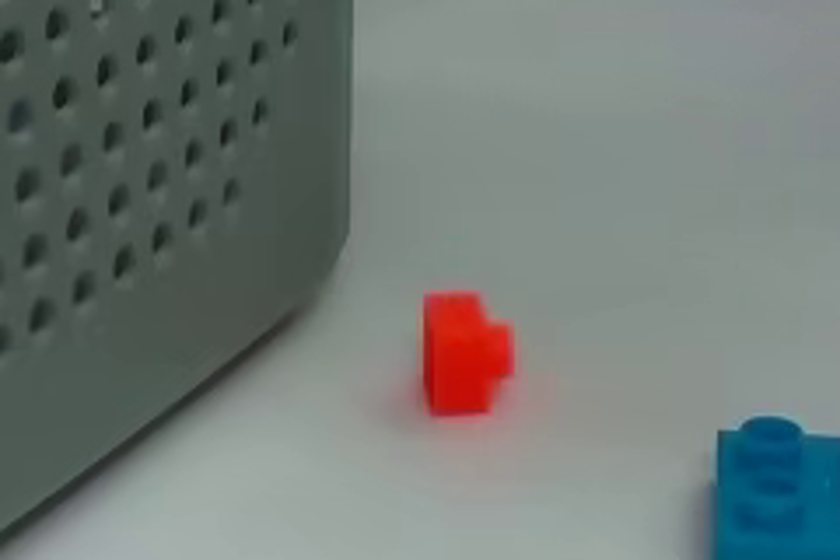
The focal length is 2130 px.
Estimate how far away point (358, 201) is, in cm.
44.1
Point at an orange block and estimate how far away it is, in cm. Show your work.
Position in the image: (467, 351)
Edge pixels: (469, 292), (469, 414)
Apparent size = 414 - 292 = 122 px
Real size ~ 2.1 cm
Depth = focal length * real size / apparent size = 2130 * 2.1 / 122 = 36.7 cm
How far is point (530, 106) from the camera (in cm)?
48.5
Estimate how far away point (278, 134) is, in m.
0.355
